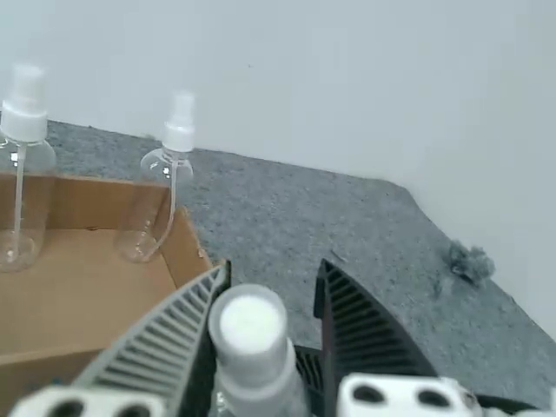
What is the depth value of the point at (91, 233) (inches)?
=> 15.5
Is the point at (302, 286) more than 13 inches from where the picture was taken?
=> Yes.
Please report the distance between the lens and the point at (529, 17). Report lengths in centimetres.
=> 68.0
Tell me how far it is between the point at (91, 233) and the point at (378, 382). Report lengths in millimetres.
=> 380
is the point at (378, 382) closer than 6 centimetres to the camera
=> No.
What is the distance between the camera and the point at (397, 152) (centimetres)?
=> 83.5
